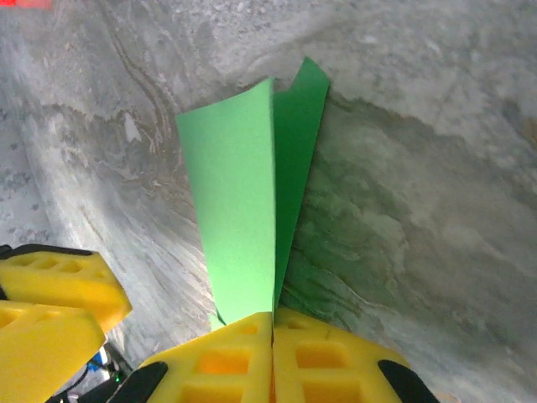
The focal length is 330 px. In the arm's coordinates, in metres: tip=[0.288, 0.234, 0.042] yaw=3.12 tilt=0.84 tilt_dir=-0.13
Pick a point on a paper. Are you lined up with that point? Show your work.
Paper: pixel (238, 201)
Where the gripper would land if it went straight down: (332, 286)
Error right in the image ≈ -0.042 m
Error up in the image ≈ 0.021 m
Image right, in the arm's axes = (cos(yaw), sin(yaw)) = (cos(3.12), sin(3.12)) = (-1.000, 0.022)
Image up, in the arm's axes = (-sin(yaw), cos(yaw)) = (-0.022, -1.000)
Move = error right × image right + error up × image up = -0.042 × (-1.000, 0.022) + 0.021 × (-0.022, -1.000) = (0.042, -0.022) m
Target = tip + move = (0.288, 0.234) + (0.042, -0.022) = (0.330, 0.212) m
Distance to move = √(0.042² + (-0.022)²) = 0.047 m
Lined up (within 0.02 m)? 0.047 ≥ 0.02, so no
